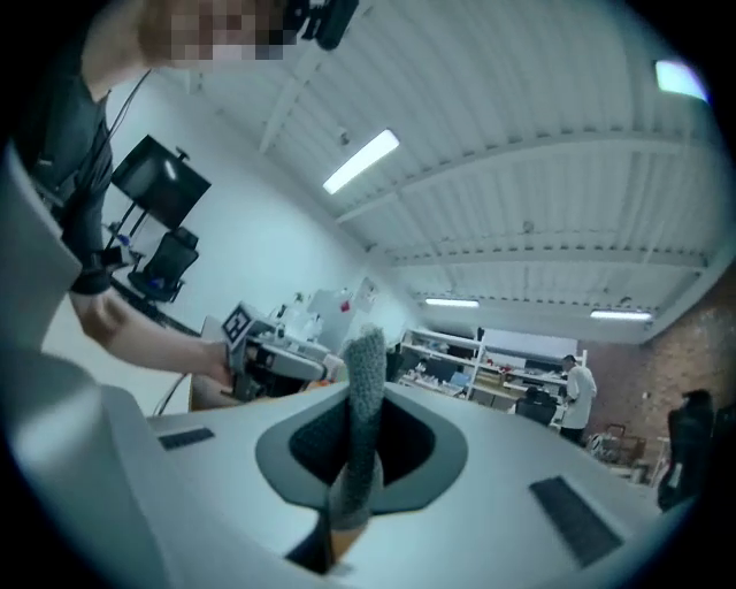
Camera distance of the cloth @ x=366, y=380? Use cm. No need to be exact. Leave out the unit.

9

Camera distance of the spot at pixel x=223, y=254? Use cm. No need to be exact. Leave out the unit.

188

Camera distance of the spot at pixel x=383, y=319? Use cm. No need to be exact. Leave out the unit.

381

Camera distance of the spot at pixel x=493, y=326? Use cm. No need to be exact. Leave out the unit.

370

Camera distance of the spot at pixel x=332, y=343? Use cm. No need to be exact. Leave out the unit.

247

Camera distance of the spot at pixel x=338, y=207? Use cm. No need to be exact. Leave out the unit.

288

